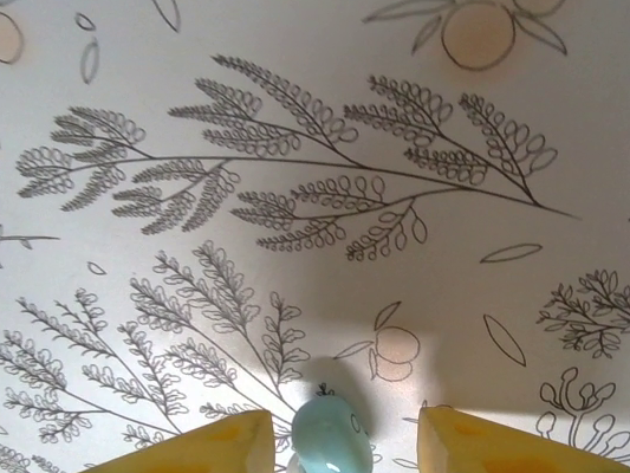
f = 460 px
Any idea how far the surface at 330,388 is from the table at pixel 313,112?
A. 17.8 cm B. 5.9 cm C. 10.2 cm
B.
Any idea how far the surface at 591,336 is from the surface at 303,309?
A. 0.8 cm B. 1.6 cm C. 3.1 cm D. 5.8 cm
D.
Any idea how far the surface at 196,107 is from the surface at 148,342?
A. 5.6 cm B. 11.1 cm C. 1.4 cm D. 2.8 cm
A.
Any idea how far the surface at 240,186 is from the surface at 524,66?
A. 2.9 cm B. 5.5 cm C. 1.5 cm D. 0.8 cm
B.
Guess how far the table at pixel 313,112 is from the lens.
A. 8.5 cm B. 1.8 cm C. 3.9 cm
A.
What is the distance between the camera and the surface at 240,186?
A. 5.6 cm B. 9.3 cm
B.
